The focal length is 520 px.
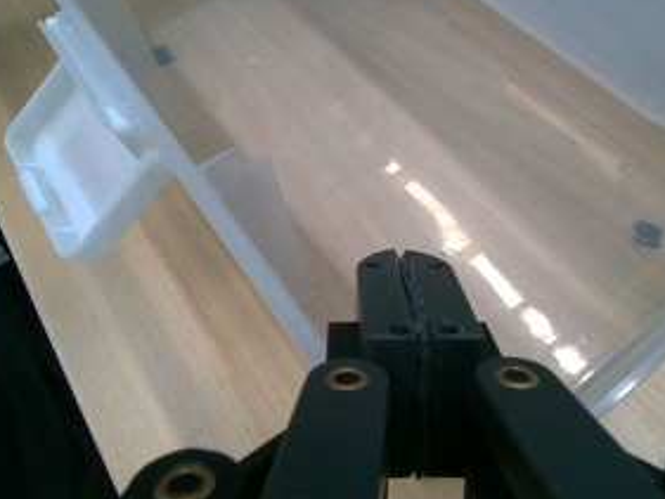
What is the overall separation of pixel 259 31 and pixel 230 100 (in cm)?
5.6

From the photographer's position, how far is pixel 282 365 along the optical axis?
8.25 inches

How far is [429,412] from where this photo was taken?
80mm

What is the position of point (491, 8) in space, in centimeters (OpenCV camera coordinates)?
(9.3, -14.2, 29.9)

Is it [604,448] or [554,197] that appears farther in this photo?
[554,197]

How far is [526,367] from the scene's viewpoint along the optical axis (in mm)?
70

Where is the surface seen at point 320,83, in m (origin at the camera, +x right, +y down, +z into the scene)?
(-0.006, -0.091, 0.283)

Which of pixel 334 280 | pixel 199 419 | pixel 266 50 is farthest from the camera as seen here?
pixel 266 50

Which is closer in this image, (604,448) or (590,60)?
(604,448)

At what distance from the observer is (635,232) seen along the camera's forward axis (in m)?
0.219

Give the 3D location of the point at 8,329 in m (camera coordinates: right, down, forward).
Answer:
(-0.172, 0.043, 0.279)

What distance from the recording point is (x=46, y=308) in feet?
0.772

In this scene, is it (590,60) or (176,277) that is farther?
(590,60)

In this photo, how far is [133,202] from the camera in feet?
0.536

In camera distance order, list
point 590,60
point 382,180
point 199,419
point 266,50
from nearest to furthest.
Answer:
point 199,419 → point 382,180 → point 590,60 → point 266,50

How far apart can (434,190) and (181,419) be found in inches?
5.84

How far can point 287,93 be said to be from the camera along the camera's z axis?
28.3 cm

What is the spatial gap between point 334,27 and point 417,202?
133mm

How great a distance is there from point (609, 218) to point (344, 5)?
0.199 metres

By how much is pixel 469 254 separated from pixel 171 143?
13.3cm

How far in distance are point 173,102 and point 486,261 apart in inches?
7.44

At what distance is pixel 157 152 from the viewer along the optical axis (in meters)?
0.153

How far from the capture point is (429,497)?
7.07 inches
